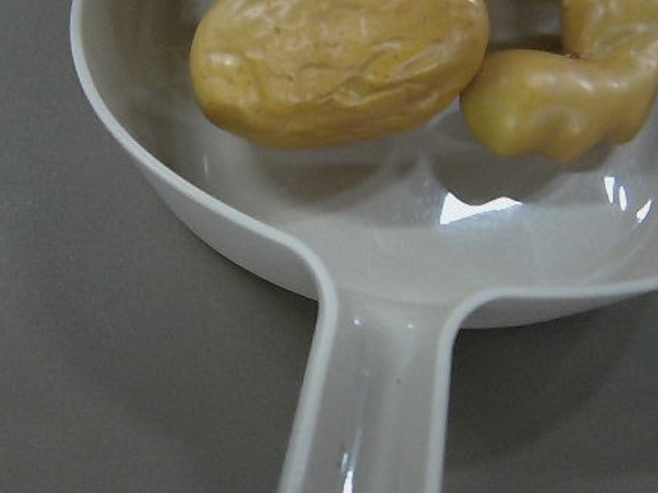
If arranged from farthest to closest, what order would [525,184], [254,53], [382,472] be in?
[525,184], [254,53], [382,472]

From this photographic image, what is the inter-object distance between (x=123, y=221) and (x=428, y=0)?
0.119 meters

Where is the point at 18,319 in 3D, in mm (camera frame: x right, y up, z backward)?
(-96, -23, -216)

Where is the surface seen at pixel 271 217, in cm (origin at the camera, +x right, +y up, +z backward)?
(-1.9, 1.0, -23.4)

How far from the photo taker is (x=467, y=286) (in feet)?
0.758

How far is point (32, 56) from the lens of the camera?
0.819 feet

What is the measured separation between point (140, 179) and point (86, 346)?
58 mm

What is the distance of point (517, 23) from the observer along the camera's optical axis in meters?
0.261

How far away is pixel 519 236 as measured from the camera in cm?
23.9

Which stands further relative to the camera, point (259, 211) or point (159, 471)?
point (259, 211)

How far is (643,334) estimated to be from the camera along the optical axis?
232mm

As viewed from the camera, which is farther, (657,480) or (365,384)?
(657,480)

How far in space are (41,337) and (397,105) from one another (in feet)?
0.422

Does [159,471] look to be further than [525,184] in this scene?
No

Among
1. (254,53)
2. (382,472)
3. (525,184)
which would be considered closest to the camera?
(382,472)

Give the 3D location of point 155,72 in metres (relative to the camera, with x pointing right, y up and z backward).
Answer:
(-0.061, 0.061, -0.244)

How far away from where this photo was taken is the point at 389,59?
19.5 cm

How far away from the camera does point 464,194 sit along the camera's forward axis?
243mm

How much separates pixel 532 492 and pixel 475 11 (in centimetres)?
14.3

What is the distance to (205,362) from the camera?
21.6 centimetres

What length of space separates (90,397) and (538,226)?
0.155 meters

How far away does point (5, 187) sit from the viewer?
0.231 m

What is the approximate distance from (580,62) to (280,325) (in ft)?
0.421
